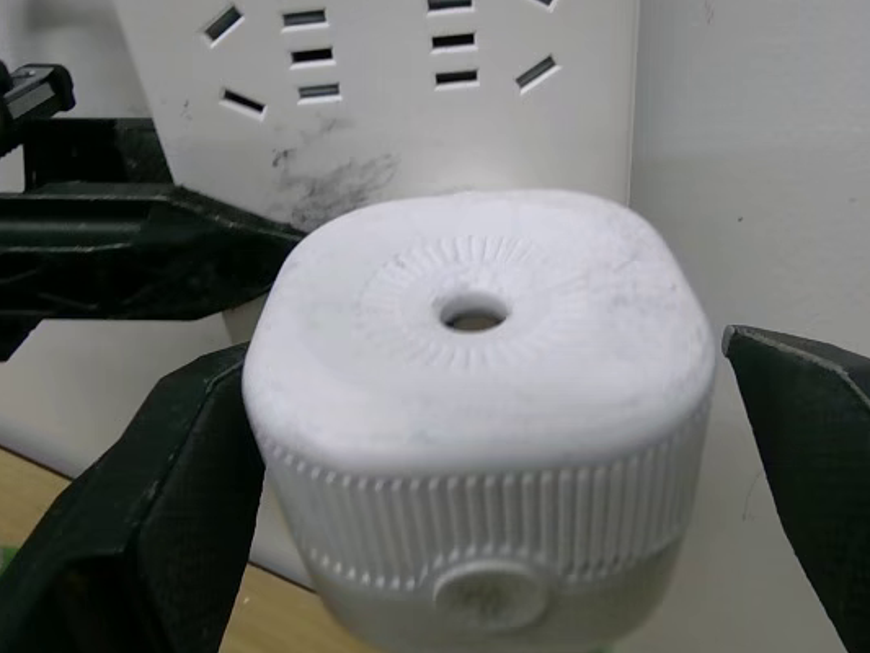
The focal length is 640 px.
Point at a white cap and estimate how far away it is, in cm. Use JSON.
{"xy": [483, 487], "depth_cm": 6.4}
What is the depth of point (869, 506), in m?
0.068
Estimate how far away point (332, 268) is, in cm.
9.0
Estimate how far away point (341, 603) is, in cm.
7.6
